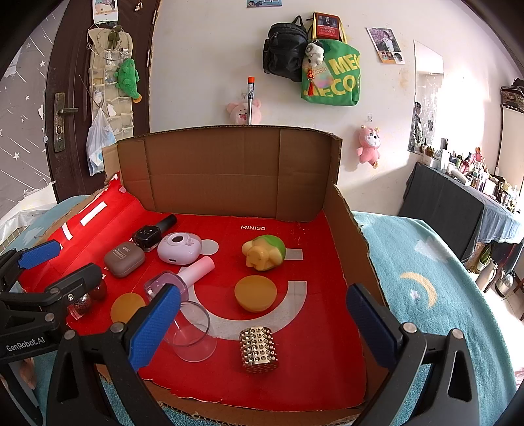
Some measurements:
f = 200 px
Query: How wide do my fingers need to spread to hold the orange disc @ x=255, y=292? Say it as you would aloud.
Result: Four centimetres.
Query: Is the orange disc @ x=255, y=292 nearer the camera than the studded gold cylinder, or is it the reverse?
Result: The studded gold cylinder.
